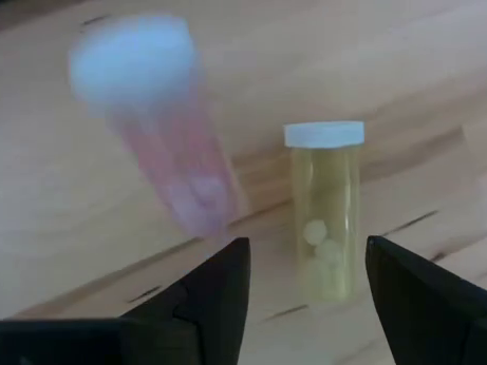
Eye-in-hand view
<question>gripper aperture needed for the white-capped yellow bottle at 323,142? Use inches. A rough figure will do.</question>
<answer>1 inch</answer>
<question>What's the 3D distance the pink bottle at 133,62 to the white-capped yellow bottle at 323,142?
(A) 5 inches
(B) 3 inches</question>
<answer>B</answer>
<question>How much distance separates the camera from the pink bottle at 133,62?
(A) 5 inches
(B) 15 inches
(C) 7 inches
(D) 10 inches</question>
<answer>A</answer>
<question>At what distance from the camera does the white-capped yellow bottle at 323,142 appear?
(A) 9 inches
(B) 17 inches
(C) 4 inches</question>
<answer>C</answer>
